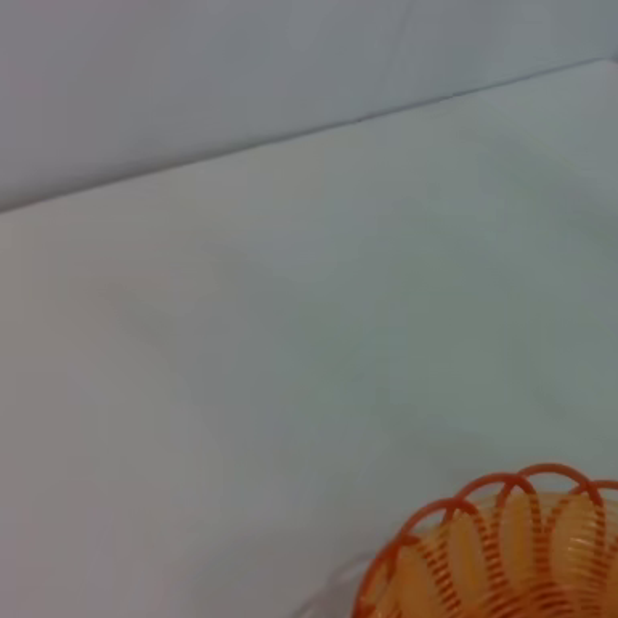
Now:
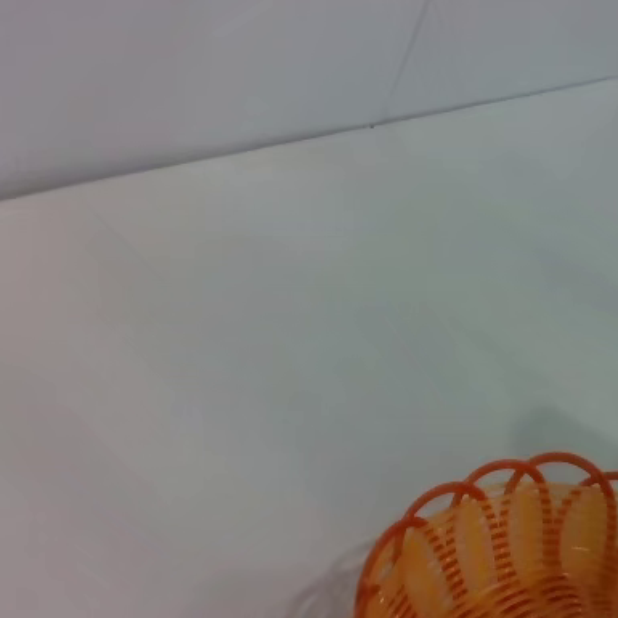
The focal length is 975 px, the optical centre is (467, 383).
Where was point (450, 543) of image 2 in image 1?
[442, 557]
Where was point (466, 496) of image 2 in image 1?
[458, 511]
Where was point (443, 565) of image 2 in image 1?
[437, 580]
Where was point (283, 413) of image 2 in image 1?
[278, 425]
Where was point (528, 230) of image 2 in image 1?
[518, 225]
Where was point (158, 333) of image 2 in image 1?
[153, 346]
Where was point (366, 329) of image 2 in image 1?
[359, 335]
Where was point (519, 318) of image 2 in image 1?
[509, 318]
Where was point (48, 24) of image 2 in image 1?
[38, 41]
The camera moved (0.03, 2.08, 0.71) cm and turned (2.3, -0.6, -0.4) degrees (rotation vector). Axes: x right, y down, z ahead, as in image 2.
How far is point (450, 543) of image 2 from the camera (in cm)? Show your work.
Match in image 1: (442, 557)
Lens distortion: small
Corrected for the turn = (442, 557) rotated by (-2.3, 0.6, 0.4) degrees = (451, 598)
Disparity in y = 598 - 543 = 55 px
Pixels from centre = 598 - 383 = 215 px
Depth = (focal length * move down - pixels from centre * move ahead) / disparity = (975 * 2.08 - 215 * 0.71) / 55 = (2028 - 152.65) / 55 = 1875.35 / 55 = 34.1 cm
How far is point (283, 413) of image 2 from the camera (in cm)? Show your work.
Match in image 1: (278, 425)
Lens distortion: small
Corrected for the turn = (278, 425) rotated by (-2.3, 0.6, 0.4) degrees = (288, 463)
Disparity in y = 463 - 413 = 50 px
Pixels from centre = 463 - 383 = 80 px
Depth = (focal length * move down - pixels from centre * move ahead) / disparity = (975 * 2.08 - 80 * 0.71) / 50 = (2028 - 56.8) / 50 = 1971.2 / 50 = 39.4 cm
